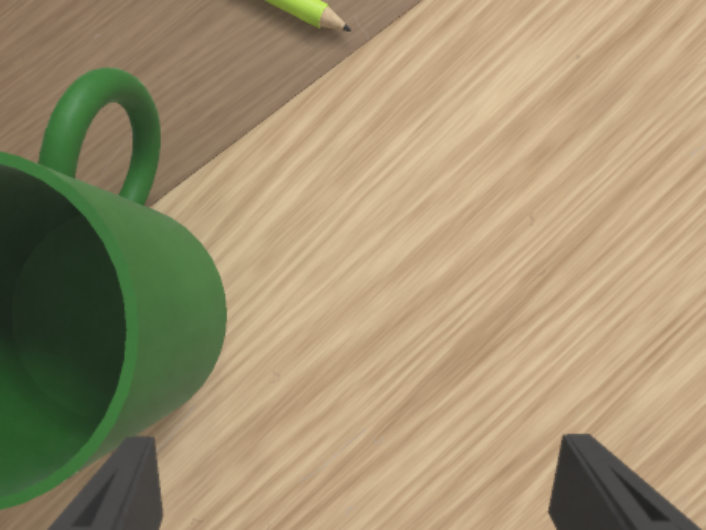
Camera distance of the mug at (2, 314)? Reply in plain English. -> From the look of it, the mug at (2, 314) is 9.2 in from the camera.
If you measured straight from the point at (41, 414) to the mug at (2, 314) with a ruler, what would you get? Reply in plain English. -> In the real scene, the point at (41, 414) and the mug at (2, 314) are separated by 1.7 in, point to point.
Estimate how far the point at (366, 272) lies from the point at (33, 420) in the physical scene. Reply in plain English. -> The Euclidean distance from the point at (33, 420) to the point at (366, 272) measures 5.3 in.
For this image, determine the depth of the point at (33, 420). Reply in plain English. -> The photo places the point at (33, 420) at a depth of 8.5 in.
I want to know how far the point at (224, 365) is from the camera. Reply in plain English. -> Along the camera's viewing axis, the point at (224, 365) is 9.6 in out.
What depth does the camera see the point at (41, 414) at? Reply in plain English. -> Along the camera's viewing axis, the point at (41, 414) is 8.8 in out.
